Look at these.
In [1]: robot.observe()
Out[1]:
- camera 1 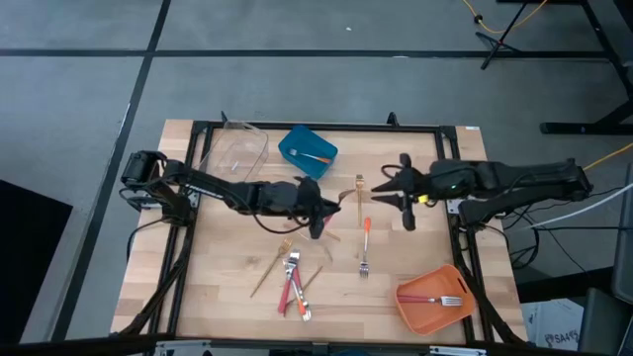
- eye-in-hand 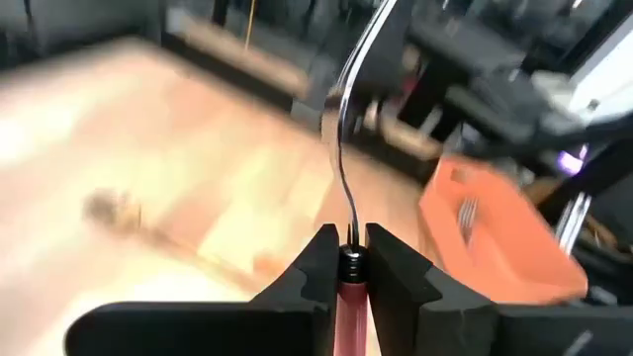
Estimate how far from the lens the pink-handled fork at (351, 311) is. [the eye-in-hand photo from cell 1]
The picture puts the pink-handled fork at (351, 311) at a depth of 93 mm.
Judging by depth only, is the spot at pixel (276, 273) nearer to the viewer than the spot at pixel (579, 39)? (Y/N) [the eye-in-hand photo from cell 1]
Y
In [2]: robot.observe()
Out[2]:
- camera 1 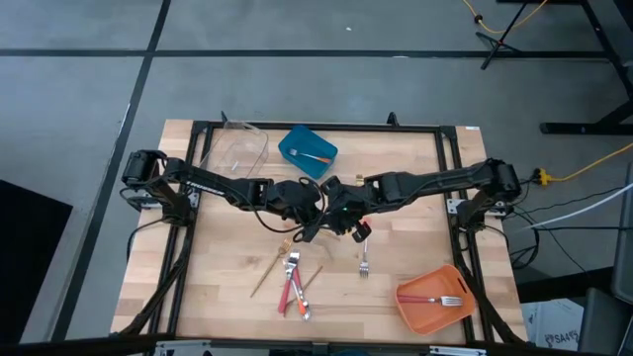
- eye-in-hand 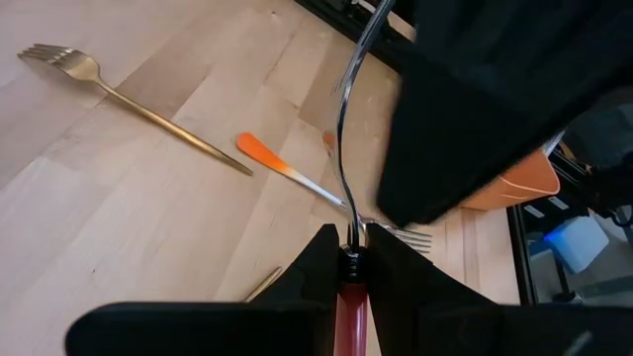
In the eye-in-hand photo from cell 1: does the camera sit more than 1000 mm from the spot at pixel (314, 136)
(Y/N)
N
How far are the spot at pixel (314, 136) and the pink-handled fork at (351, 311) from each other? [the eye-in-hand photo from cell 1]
As the crow flies, the spot at pixel (314, 136) to the pink-handled fork at (351, 311) is 428 mm.
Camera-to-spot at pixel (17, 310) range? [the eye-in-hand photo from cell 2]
From the look of it, the spot at pixel (17, 310) is 166 mm from the camera.
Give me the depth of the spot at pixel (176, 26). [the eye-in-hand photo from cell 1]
The camera sees the spot at pixel (176, 26) at a depth of 564 mm.
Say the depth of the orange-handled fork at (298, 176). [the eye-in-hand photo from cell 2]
Seen from the camera, the orange-handled fork at (298, 176) lies at a depth of 296 mm.
